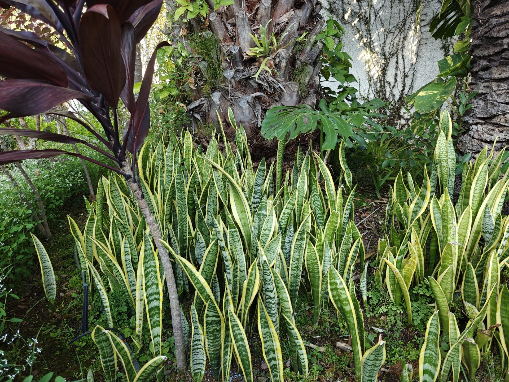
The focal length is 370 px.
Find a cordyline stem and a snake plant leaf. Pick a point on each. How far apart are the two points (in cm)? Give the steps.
Cordyline stem: at (167, 270), depth ~ 134.3 cm
Snake plant leaf: at (237, 204), depth ~ 162.3 cm
Offset in the image plane ~ 33.5 cm
Depth offset = 162.3 - 134.3 = 28.0 cm
Distance = sqrt(offset in the image plane**2 + depth offset**2) = sqrt(33.5**2 + 28.0**2) = 43.7 cm
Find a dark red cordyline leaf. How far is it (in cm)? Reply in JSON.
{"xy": [144, 103], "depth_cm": 116.2}
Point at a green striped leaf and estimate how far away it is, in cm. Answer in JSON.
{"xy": [296, 262], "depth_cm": 157.1}
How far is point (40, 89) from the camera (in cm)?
89.8
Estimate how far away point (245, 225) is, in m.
1.65
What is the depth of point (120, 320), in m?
1.70
